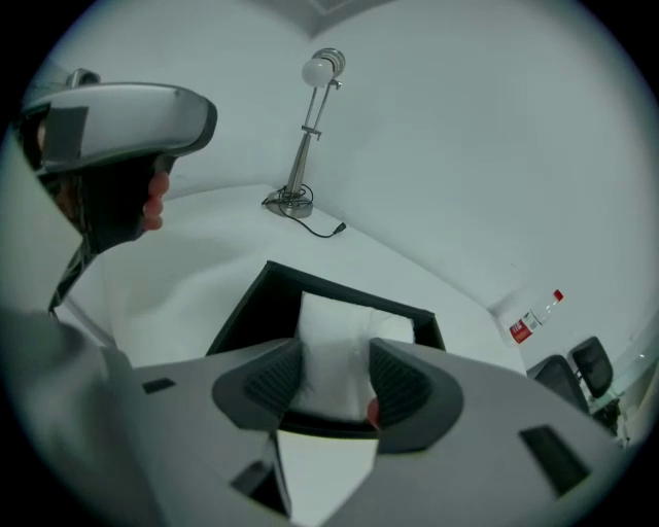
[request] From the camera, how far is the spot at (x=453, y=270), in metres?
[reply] about 0.424 m
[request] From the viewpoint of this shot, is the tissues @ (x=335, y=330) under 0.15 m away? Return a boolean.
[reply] true
